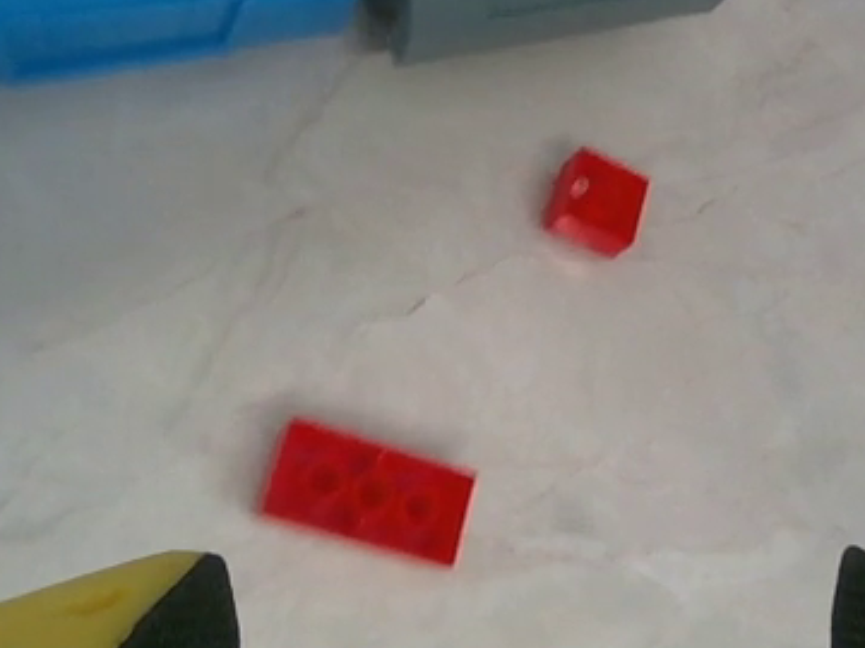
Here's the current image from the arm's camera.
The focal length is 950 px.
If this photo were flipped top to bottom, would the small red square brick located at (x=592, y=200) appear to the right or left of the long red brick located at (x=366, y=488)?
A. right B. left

A

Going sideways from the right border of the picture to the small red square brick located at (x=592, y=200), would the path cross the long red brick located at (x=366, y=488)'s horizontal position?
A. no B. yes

A

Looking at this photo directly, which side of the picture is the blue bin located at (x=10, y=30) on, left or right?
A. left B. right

A

